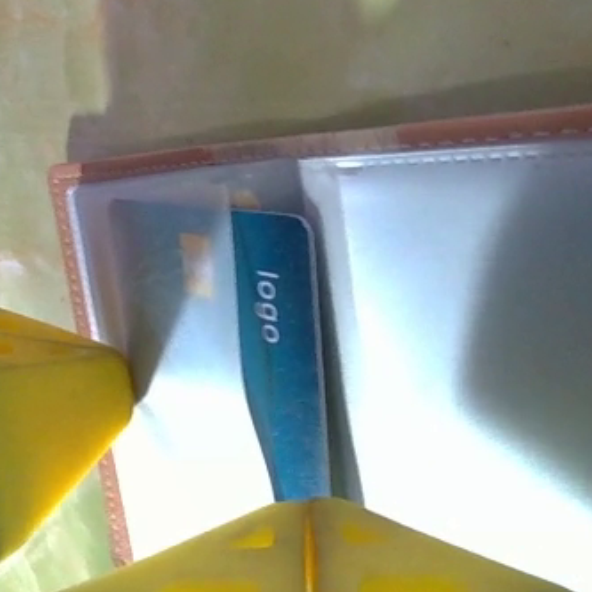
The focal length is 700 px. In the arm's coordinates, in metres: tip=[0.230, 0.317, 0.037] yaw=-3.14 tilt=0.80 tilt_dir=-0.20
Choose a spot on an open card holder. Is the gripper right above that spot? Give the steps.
Open card holder: at (468, 125)
Where the gripper would land: (396, 473)
Gap right in the picture ≈ 0.008 m
Gap up in the picture ≈ 0.053 m
Picture right, in the arm's axes = (cos(yaw), sin(yaw)) = (cos(-3.14), sin(-3.14)) = (-1.000, -0.002)
Picture up, in the arm's axes = (-sin(yaw), cos(yaw)) = (0.002, -1.000)
Move = gap right · picture right + gap up · picture up = 0.008 · (-1.000, -0.002) + 0.053 · (0.002, -1.000) = (-0.008, -0.053) m
Target = tip + move = (0.230, 0.317) + (-0.008, -0.053) = (0.222, 0.264) m
Length of the move = √((-0.008)² + (-0.053)²) = 0.054 m
Lined up (within 0.02 m)? 0.054 ≥ 0.02, so no
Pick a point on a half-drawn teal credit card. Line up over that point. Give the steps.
Half-drawn teal credit card: at (276, 351)
Where the gripper would land: (396, 473)
Gap right in the picture ≈ -0.017 m
Gap up in the picture ≈ 0.018 m
Picture right, in the arm's axes = (cos(yaw), sin(yaw)) = (cos(-3.14), sin(-3.14)) = (-1.000, -0.002)
Picture up, in the arm's axes = (-sin(yaw), cos(yaw)) = (0.002, -1.000)
Move = gap right · picture right + gap up · picture up = -0.017 · (-1.000, -0.002) + 0.018 · (0.002, -1.000) = (0.017, -0.018) m
Target = tip + move = (0.230, 0.317) + (0.017, -0.018) = (0.247, 0.299) m
Length of the move = √(0.017² + (-0.018)²) = 0.025 m
Lined up already (within 0.02 m)? 0.025 ≥ 0.02, so no
